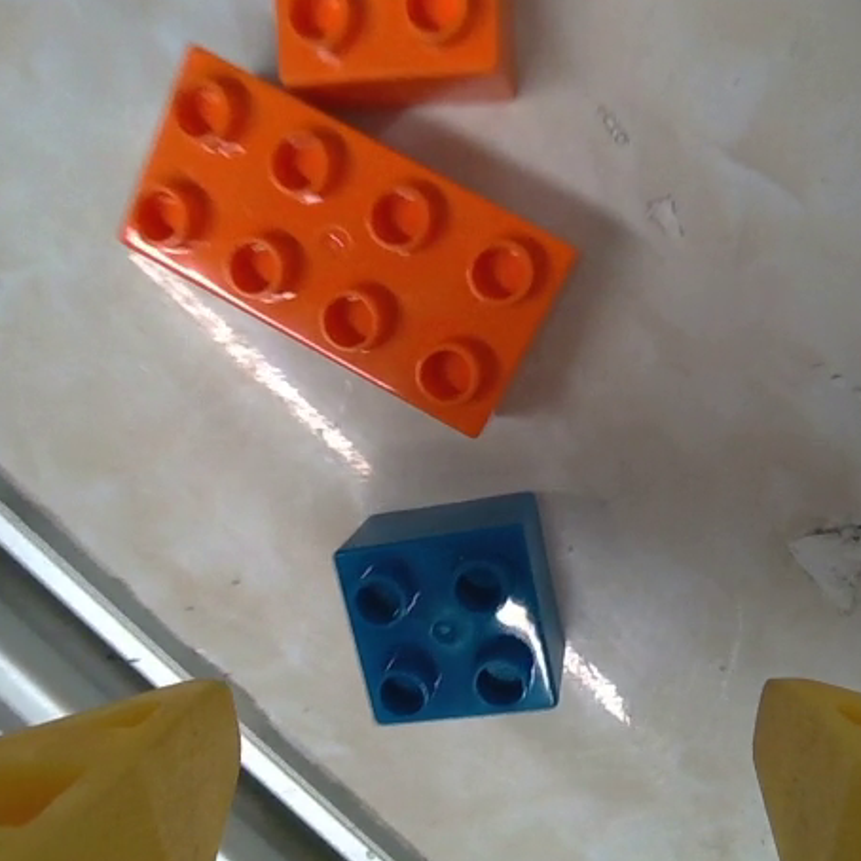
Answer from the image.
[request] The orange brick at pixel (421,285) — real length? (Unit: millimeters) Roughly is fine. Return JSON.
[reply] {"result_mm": 62}
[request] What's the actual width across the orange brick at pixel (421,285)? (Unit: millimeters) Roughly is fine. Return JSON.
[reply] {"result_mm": 30}
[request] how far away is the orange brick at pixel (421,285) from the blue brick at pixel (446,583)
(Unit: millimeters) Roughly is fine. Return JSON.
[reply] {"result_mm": 46}
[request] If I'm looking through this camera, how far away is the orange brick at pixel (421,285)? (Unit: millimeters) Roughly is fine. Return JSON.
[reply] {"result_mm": 108}
